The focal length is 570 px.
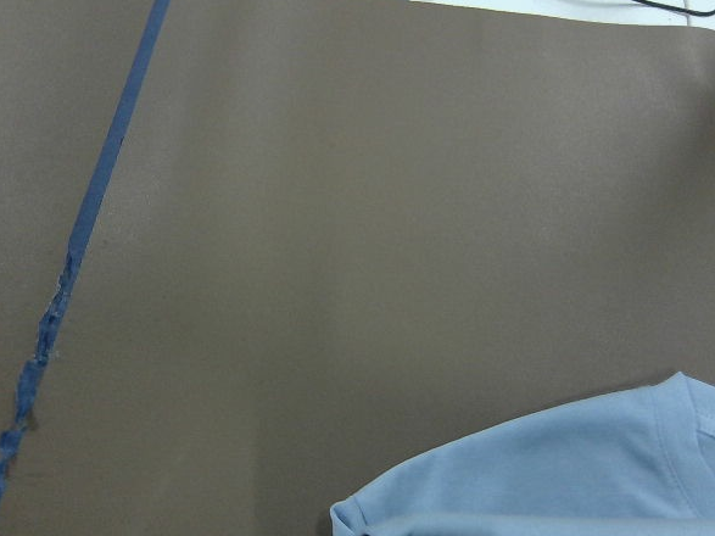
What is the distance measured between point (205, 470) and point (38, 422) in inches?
3.16

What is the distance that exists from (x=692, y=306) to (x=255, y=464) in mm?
229

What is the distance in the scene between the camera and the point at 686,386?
27.2 cm

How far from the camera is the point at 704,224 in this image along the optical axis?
30.8cm

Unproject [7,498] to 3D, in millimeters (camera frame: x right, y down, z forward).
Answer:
(-151, 100, 241)

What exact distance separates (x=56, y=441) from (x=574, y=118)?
319 mm

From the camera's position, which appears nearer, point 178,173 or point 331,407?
point 331,407

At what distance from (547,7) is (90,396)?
19.17 inches

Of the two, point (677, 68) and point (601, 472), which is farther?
point (677, 68)

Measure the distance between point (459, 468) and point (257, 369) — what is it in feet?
0.336

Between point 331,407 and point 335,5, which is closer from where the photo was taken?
point 331,407

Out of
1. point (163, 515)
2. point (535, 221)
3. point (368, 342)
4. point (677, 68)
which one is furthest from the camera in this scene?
point (677, 68)

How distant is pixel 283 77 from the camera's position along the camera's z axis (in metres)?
0.335

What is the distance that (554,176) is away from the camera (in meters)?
0.316

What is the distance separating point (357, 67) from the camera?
34.0cm

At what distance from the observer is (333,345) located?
274 millimetres

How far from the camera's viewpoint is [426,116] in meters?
0.328

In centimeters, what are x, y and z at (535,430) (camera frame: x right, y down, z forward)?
(8.1, 7.4, 26.1)

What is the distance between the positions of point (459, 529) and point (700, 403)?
0.139 meters

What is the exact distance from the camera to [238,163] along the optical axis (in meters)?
0.311

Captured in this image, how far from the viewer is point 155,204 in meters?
0.299

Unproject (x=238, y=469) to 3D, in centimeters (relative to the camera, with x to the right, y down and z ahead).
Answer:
(-5.3, 8.9, 25.0)

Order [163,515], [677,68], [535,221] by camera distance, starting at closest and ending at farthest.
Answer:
[163,515]
[535,221]
[677,68]
